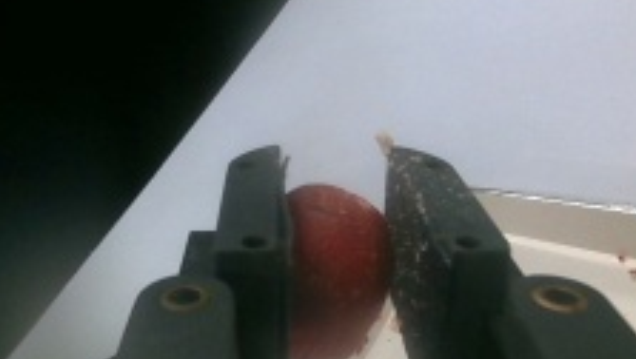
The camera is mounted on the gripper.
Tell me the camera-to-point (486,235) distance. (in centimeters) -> 7.8 cm.
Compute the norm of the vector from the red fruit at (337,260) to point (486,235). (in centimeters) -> 2.3 cm.
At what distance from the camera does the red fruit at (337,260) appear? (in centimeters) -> 9.2 cm.
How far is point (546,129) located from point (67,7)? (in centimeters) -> 102.4 cm.
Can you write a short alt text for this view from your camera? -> A robot gripper's dark jaws close around a rounded red object against a pale background.
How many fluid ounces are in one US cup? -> 8 fluid ounces
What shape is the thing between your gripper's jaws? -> It is rounded, with a smoothly curved top.
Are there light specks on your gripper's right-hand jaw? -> Yes, there are.
